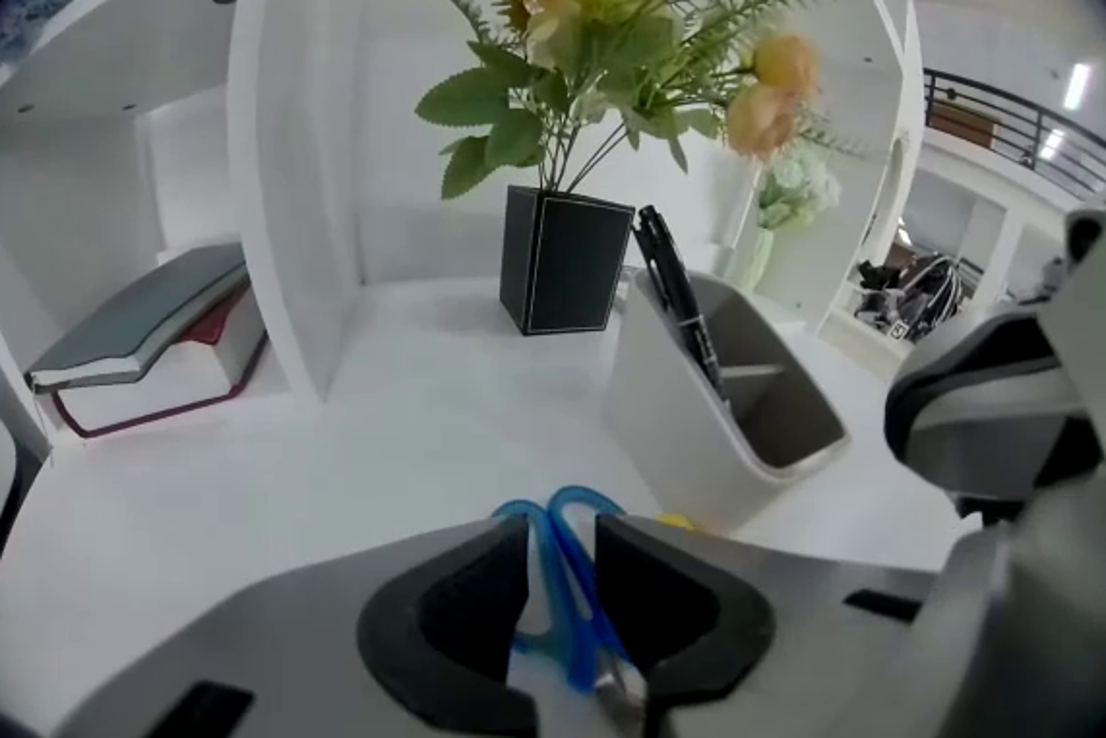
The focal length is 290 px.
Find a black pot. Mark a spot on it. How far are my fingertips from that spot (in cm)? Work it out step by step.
Where the fingertips would meet: pixel (580, 506), depth ≈ 11.0 cm
Black pot: pixel (564, 243), depth ≈ 21.4 cm
Forward = object depth − fingertip depth = 21.4 − 11.0 = 10.4 cm
Right of the fingertips ≈ -0.5 cm
Down from the fingertips ≈ -15.3 cm
Straight-line distance = √(forward² + right² + down²) = √(10.4² + (-0.5)² + (-15.3)²) = 18.5 cm
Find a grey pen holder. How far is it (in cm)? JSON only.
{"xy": [713, 463], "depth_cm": 10.0}
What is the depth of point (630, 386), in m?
0.156
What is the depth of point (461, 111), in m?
0.105
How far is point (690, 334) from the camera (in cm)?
11.4
